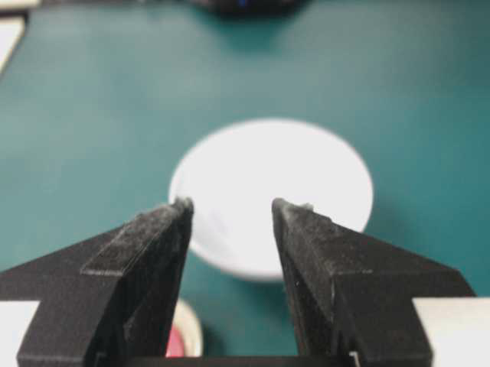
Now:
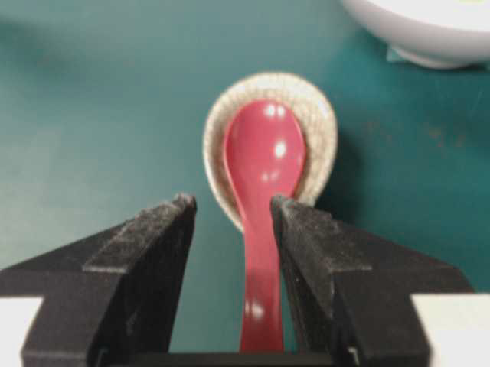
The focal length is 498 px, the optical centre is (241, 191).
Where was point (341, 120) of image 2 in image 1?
[206, 317]
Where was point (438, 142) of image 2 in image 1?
[272, 326]
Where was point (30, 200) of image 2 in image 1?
out of view
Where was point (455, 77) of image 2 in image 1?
hidden
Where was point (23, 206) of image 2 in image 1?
out of view
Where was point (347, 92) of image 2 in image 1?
[209, 294]
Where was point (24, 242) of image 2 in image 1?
out of view
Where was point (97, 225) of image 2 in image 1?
out of view
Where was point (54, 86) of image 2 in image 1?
out of view
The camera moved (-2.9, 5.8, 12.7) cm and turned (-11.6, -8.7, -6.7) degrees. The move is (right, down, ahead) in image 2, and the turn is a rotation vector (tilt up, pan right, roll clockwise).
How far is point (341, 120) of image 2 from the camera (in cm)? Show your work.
Same point in image 1: (206, 317)
Lens distortion: small
Without the rotation = (206, 317) rotated by (11.6, 8.7, 6.7) degrees = (274, 213)
Shift in y = 213 - 120 = 93 px
Pixels from centre = 213 - 191 = 22 px
Depth = (focal length * move down - pixels from centre * move ahead) / shift = (498 * 5.8 - 22 * 12.7) / 93 = (2888.4 - 279.4) / 93 = 2609 / 93 = 28.1 cm
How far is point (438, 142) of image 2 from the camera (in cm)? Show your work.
Same point in image 1: (272, 326)
Lens distortion: small
Without the rotation = (272, 326) rotated by (11.6, 8.7, 6.7) degrees = (337, 231)
Shift in x = 337 - 438 = -101 px
Pixels from centre = 337 - 241 = 96 px
Depth = (focal length * move right - pixels from centre * move ahead) / shift = (498 * (-2.9) - 96 * 12.7) / (-101) = (-1444.2 - 1219.2) / (-101) = -2663.4 / (-101) = 26.4 cm
